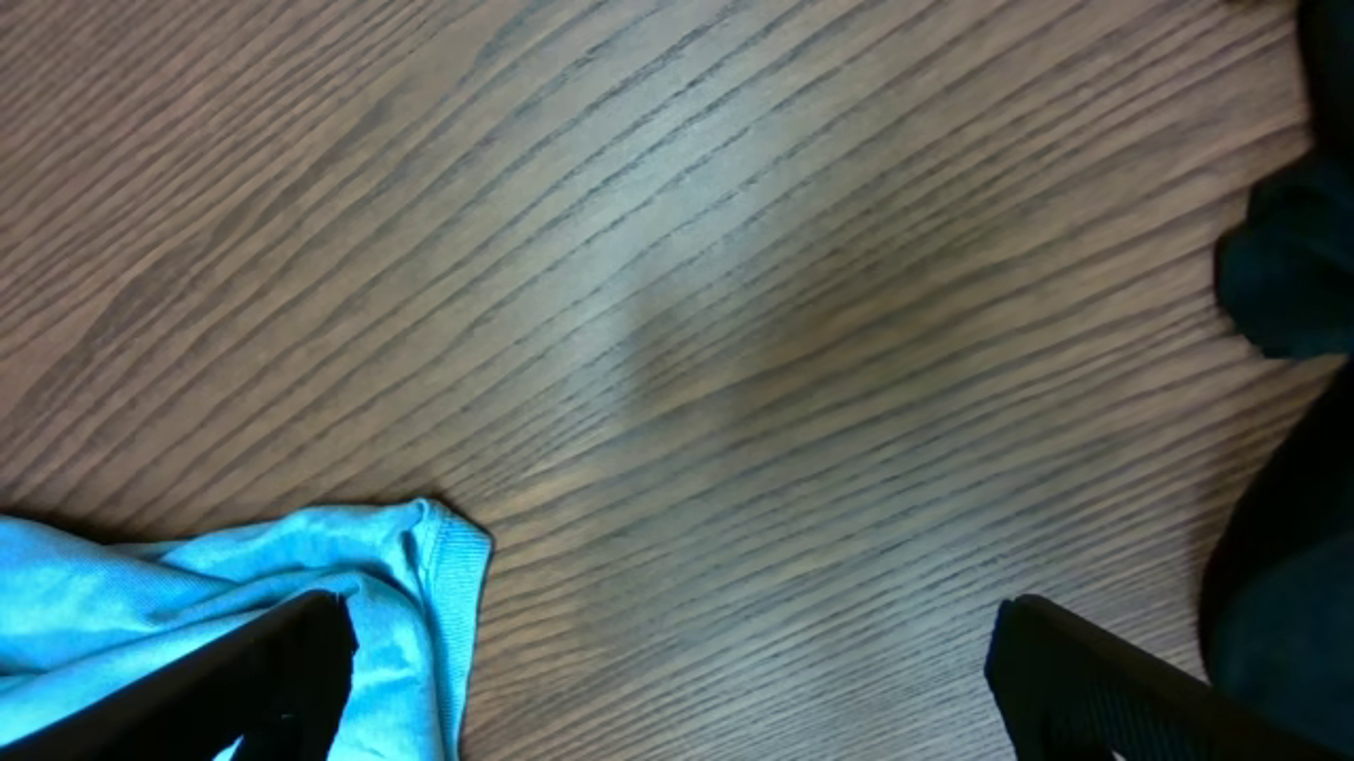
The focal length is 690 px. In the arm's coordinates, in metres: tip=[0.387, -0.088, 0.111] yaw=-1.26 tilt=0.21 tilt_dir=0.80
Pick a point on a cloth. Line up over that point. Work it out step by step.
Cloth: pixel (111, 609)
Spot straight below the gripper: (712, 399)
Error right in the picture ~ -0.194 m
Error up in the picture ~ -0.072 m
Picture right, in the arm's axes = (cos(yaw), sin(yaw)) = (cos(-1.26), sin(-1.26)) = (0.306, -0.952)
Picture up, in the arm's axes = (-sin(yaw), cos(yaw)) = (0.952, 0.306)
Move = error right * picture right + error up * picture up = -0.194 * (0.306, -0.952) + (-0.072) * (0.952, 0.306) = (-0.128, 0.163) m
Goal = tip + move = (0.387, -0.088) + (-0.128, 0.163) = (0.259, 0.075) m
Length of the move = sqrt((-0.128)**2 + 0.163**2) = 0.207 m
Already lined up (within 0.02 m)? 0.207 >= 0.02, so no
